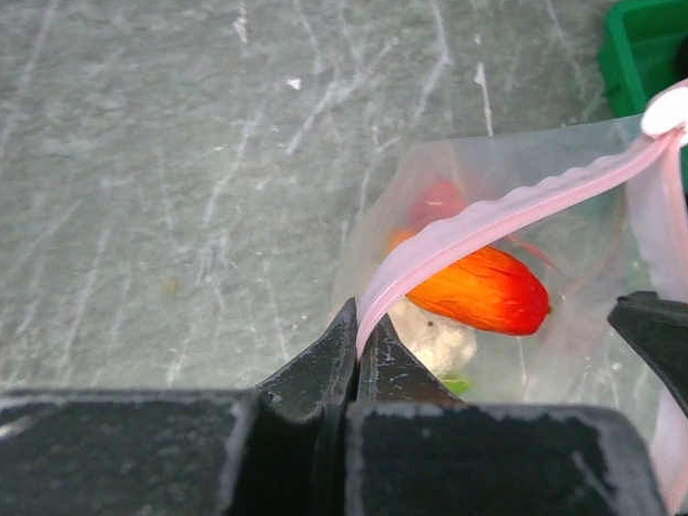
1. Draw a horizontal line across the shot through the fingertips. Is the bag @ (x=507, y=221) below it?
No.
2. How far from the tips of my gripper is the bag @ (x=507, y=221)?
I estimate 0.050 m.
